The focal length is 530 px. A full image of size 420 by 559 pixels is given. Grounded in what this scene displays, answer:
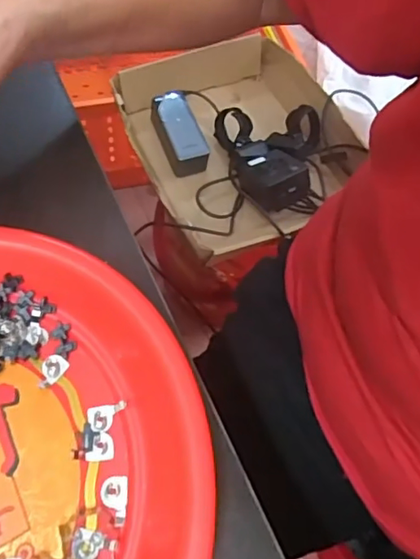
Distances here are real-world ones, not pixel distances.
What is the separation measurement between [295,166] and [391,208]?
1.580ft

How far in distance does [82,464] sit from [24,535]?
34 mm

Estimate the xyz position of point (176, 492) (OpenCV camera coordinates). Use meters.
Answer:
(-0.016, 0.090, 0.263)

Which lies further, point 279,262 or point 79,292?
point 279,262

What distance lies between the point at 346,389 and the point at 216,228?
38.0cm

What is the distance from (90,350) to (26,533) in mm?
79

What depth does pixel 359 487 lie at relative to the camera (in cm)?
41.2

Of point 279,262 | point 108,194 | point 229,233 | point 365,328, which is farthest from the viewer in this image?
point 229,233

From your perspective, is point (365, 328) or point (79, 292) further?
point (365, 328)

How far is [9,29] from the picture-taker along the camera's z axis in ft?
0.804

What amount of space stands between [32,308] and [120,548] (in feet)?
0.373

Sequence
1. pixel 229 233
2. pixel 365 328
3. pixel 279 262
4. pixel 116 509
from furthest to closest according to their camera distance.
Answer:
pixel 229 233 → pixel 279 262 → pixel 365 328 → pixel 116 509

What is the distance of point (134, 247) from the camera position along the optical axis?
0.314 metres

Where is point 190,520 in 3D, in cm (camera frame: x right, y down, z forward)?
(-0.9, 9.9, 25.8)

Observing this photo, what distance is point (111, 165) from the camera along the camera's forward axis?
114.2 cm

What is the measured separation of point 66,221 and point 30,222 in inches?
0.86

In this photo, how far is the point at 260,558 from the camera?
262 millimetres

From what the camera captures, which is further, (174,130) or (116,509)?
(174,130)

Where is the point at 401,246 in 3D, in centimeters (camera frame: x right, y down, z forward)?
(10.1, -2.0, 29.1)

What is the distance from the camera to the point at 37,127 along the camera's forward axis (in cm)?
33.4

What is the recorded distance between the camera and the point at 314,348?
425 mm

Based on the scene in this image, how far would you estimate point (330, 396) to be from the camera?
414 millimetres

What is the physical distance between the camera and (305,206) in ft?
2.424
